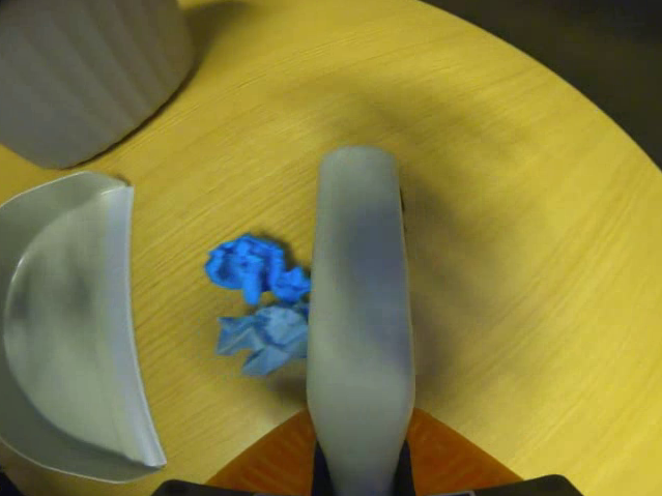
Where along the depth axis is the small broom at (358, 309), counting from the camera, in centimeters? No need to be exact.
Its depth is about 11 cm.

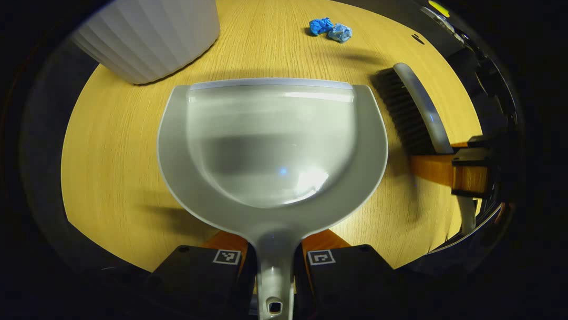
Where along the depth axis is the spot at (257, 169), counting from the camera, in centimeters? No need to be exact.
Its depth is about 15 cm.

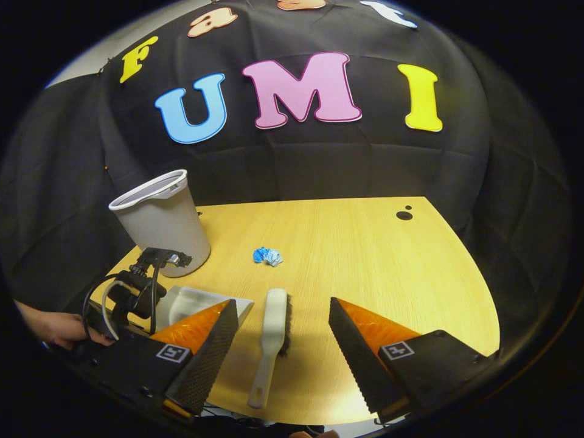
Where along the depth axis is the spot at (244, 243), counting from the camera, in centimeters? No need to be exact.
Its depth is about 52 cm.

